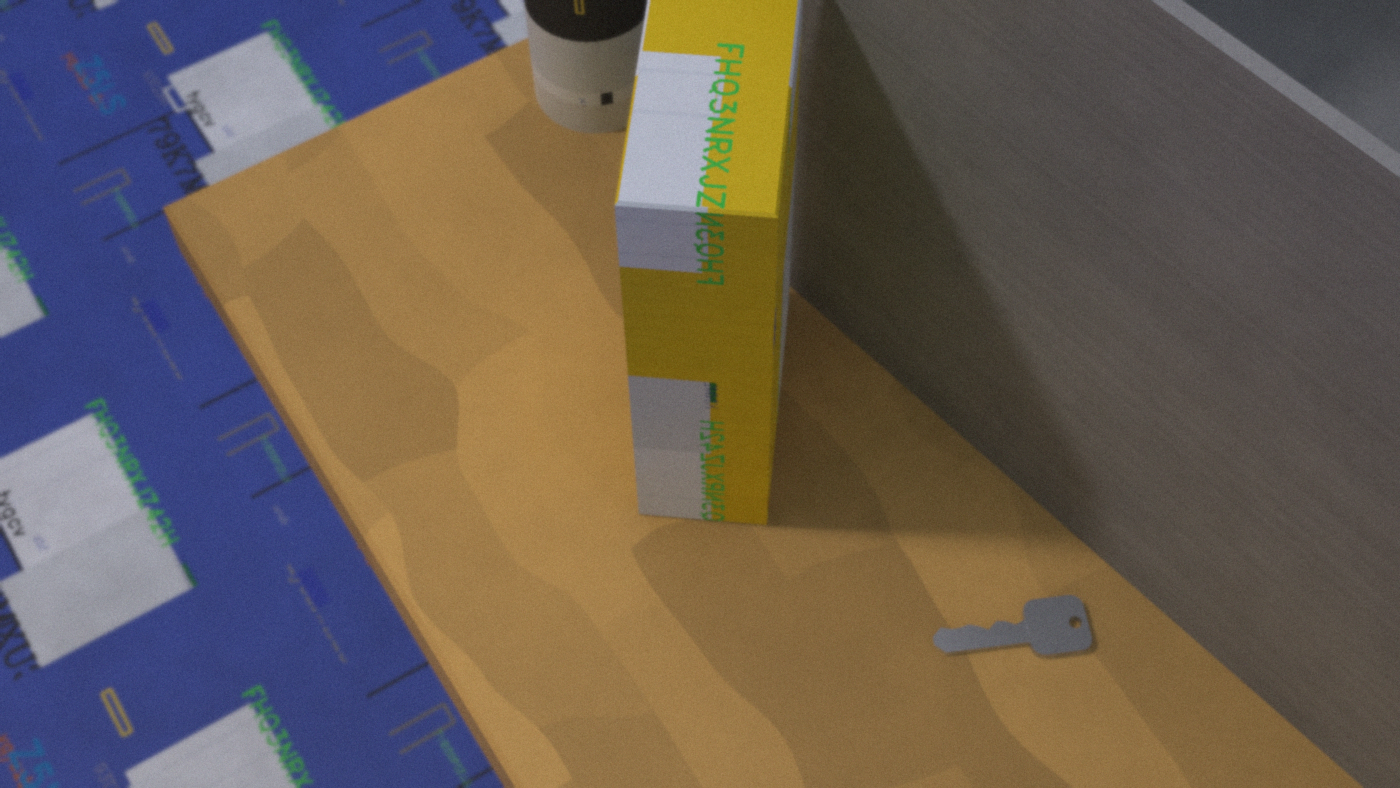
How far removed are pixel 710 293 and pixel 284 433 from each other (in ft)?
3.13

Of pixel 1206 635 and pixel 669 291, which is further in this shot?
pixel 1206 635

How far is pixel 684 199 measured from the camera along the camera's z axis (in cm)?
48.0

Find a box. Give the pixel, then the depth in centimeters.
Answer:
(708,250), 49.2 centimeters

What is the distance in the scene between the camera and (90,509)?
1.38 meters

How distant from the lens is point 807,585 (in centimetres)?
60.1

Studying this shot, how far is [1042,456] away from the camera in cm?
59.4

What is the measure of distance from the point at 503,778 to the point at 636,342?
5.77 inches

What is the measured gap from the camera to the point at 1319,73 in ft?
2.31

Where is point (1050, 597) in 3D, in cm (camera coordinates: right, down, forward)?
(10.6, 6.2, 59.4)

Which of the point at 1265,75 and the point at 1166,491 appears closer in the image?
the point at 1265,75

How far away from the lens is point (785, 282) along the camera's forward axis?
0.59 meters

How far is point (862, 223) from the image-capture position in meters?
0.59

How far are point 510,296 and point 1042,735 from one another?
0.23m

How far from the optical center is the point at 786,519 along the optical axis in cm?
61.3

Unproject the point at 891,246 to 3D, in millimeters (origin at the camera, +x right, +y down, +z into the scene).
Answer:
(58, -44, 589)

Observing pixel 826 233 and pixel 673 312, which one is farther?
pixel 826 233

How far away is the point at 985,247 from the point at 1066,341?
3.5 cm
